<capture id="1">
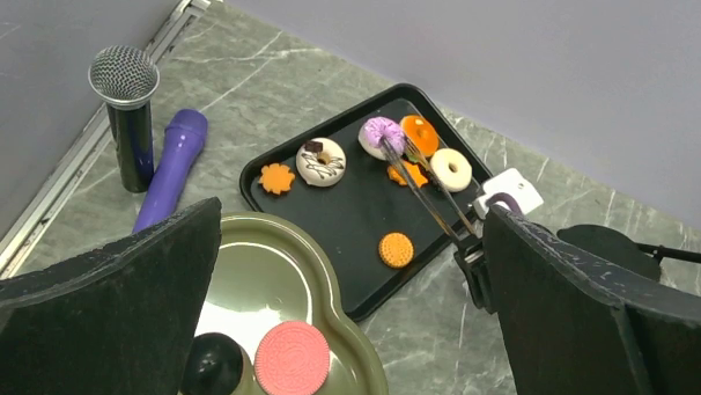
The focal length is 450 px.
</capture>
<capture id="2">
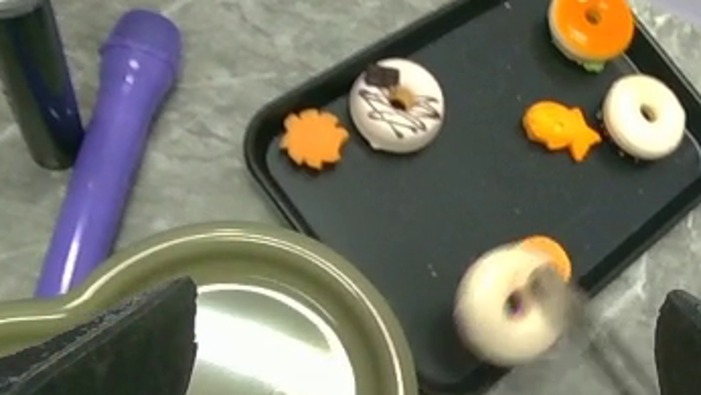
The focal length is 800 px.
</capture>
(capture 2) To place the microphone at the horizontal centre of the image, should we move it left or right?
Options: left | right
right
